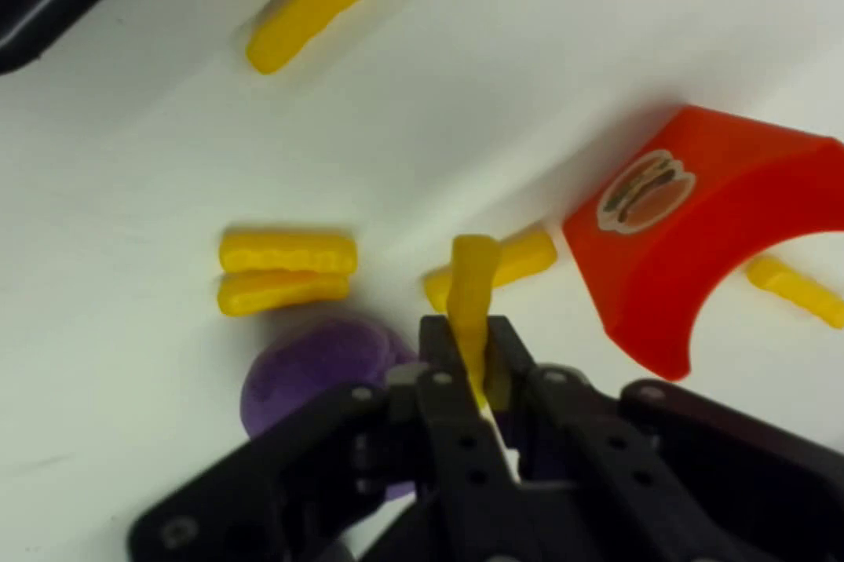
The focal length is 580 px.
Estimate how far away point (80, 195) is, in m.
0.21
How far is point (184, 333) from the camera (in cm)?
25.8
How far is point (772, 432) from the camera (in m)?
0.11
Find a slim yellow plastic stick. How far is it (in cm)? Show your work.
Position in the image: (475, 248)
Edge pixels: (448, 318), (486, 321)
Apparent size = √((486 − 448)² + (321 − 318)²) = 38 px
True size ≈ 1.1 cm
Depth = focal length × true size / apparent size = 580 × 1.1 / 38 = 16.8 cm
